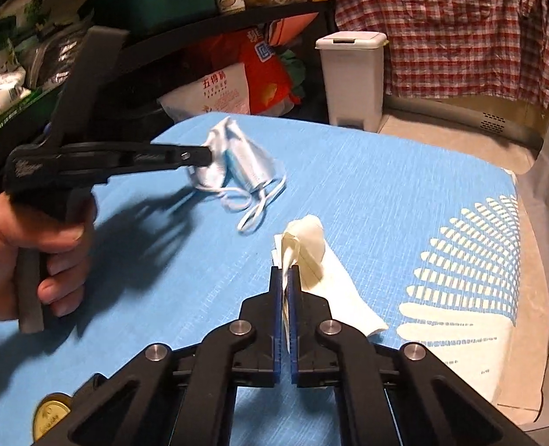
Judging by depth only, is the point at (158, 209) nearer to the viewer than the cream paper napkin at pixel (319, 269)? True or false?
false
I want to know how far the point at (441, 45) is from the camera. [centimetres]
60.9 centimetres
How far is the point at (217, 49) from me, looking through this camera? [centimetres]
55.7 centimetres
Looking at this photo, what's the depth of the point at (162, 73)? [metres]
0.494 metres
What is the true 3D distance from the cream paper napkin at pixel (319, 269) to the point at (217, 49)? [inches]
25.1 inches
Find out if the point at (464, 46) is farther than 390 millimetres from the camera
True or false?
true
